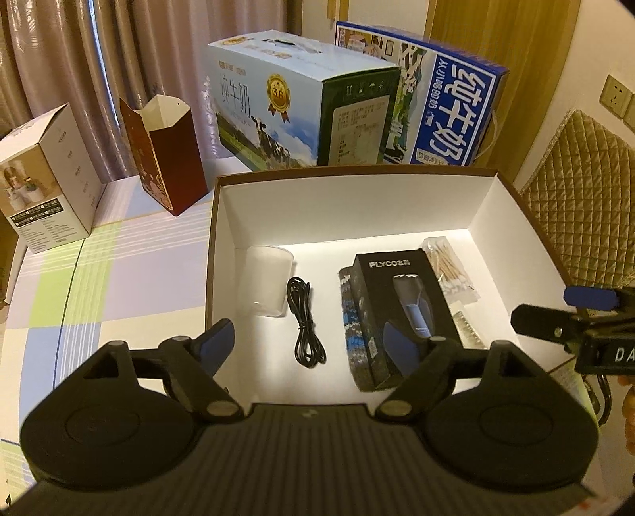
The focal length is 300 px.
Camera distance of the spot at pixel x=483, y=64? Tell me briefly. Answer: Depth: 28.2 centimetres.
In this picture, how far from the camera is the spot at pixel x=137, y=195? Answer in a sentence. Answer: The camera is 43.0 centimetres from the spot at pixel x=137, y=195.
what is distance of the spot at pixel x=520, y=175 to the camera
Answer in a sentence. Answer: I'd say 74.6 centimetres.
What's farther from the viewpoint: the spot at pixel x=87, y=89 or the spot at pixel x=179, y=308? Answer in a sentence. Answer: The spot at pixel x=87, y=89 is deeper.
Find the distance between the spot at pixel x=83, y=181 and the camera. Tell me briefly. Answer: 36.2 centimetres.
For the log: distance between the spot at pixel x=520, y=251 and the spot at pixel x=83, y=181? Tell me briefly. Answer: approx 63.3 centimetres
